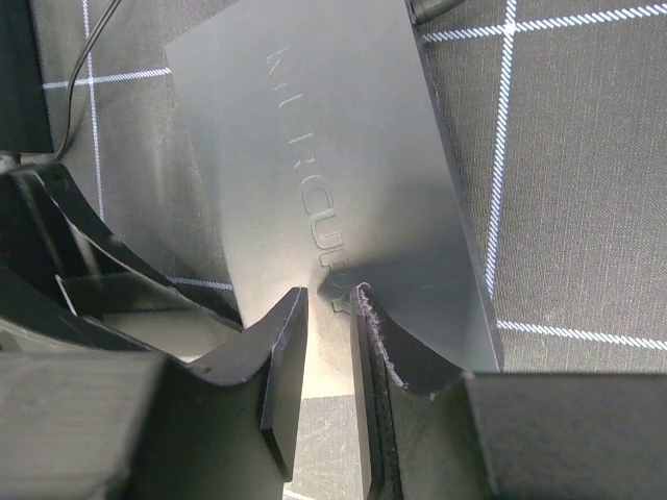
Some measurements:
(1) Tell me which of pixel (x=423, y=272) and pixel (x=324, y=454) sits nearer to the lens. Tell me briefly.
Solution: Pixel (x=423, y=272) is closer.
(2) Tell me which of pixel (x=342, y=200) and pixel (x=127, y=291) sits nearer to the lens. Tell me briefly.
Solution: Pixel (x=342, y=200) is closer.
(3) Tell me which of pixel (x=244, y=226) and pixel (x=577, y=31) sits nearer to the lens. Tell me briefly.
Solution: Pixel (x=577, y=31) is closer.
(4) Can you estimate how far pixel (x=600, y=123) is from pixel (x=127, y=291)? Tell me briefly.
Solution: It comes to 19.9 cm.
